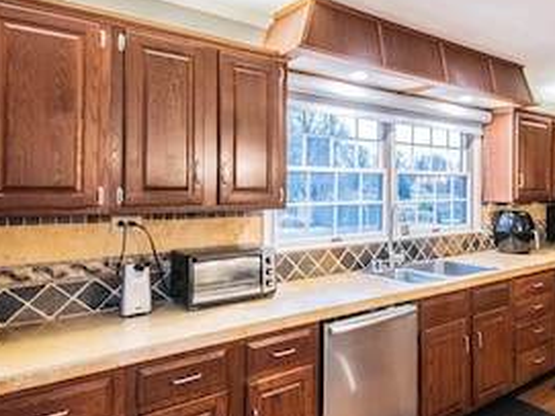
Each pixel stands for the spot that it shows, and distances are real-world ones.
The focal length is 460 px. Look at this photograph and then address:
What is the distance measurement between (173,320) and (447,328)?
1489 mm

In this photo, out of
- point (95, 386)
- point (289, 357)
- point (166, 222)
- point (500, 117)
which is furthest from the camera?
point (500, 117)

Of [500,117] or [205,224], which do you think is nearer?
[205,224]

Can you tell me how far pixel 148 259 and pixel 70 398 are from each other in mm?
810

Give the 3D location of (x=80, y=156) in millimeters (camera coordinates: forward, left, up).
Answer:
(2015, 711, 195)

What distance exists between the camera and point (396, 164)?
3.25m

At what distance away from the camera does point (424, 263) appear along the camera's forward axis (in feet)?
10.8

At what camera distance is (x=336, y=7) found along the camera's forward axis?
8.11 ft

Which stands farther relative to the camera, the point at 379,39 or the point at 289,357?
the point at 379,39

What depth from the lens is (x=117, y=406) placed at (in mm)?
1733

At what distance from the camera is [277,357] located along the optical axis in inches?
79.1

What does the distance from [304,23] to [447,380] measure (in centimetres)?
211

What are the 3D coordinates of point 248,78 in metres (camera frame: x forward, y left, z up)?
(2.36, 0.10, 0.63)

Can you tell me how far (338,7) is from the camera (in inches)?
97.6

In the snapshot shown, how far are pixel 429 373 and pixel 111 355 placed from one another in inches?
63.9

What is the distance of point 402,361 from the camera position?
2320 mm

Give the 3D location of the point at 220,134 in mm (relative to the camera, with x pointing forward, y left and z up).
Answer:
(2299, 228, 344)

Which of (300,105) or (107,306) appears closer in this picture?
(107,306)

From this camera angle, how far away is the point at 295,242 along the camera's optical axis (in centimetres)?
288

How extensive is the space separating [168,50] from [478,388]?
2529mm

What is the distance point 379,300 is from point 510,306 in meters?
1.22

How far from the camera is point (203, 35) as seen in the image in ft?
7.35

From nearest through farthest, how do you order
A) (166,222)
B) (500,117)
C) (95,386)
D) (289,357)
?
(95,386)
(289,357)
(166,222)
(500,117)
